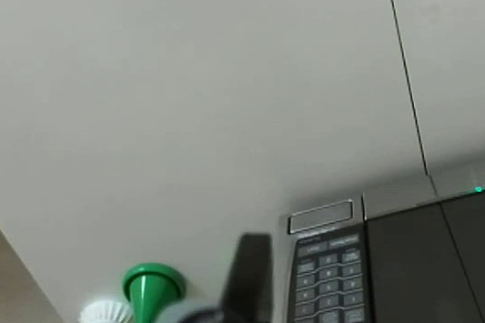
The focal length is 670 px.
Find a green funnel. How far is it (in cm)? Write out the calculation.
Pixel: (154, 281)
Endpoints: (127, 271), (163, 308)
Size in pixels = √((163 − 127)² + (308 − 271)²) = 52 px
Real size ≈ 5.7 cm
Distance from the camera = focal length × real size ÷ size in pixels = 670 × 5.7 ÷ 52 = 73.4 cm
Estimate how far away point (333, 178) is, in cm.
67.4
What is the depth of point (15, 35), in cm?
58.3
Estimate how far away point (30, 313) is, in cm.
95.6
